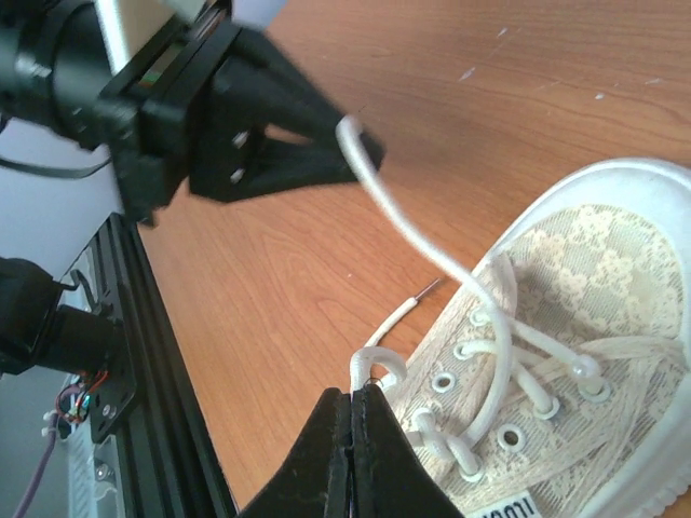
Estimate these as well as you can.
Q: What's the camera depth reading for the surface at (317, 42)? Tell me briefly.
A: Depth: 19.0 in.
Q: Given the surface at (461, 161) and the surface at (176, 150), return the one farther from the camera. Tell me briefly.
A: The surface at (461, 161) is further.
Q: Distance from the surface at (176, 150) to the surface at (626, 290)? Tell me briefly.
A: 6.7 in or so.
